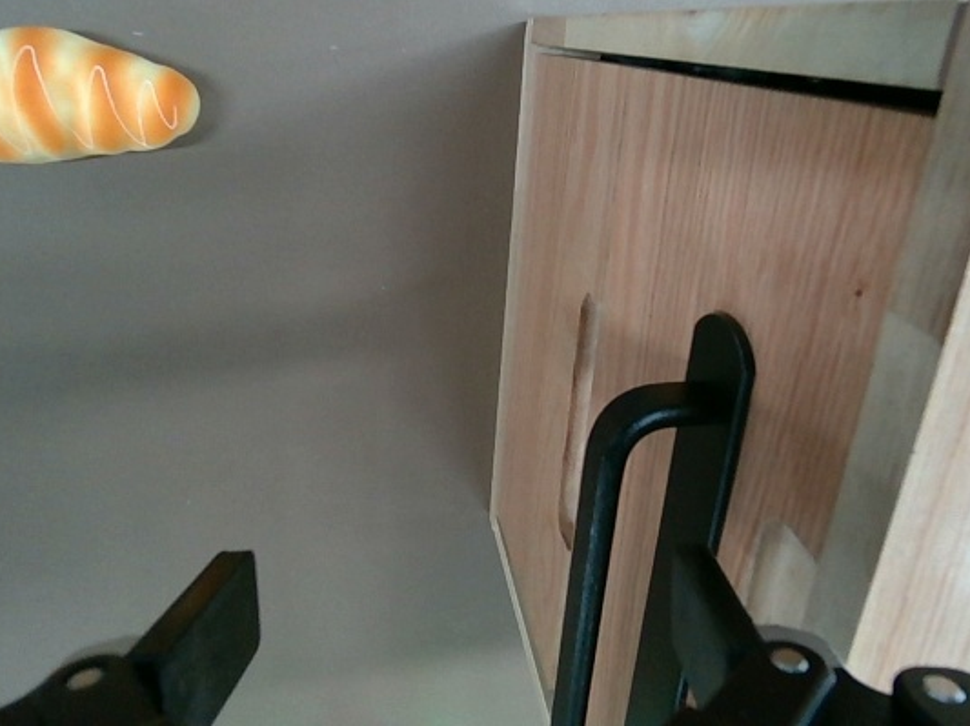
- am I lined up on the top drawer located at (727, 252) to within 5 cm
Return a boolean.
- False
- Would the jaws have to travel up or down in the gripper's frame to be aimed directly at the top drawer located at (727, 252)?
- Up.
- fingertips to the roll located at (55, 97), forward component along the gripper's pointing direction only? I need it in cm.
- 18.8 cm.
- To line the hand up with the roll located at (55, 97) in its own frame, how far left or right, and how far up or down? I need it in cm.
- Left 20.1 cm, then up 11.8 cm.
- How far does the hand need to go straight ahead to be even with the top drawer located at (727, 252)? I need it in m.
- 0.032 m.
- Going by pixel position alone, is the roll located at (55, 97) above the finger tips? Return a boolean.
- True.
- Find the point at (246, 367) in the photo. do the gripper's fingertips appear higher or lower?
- Lower.
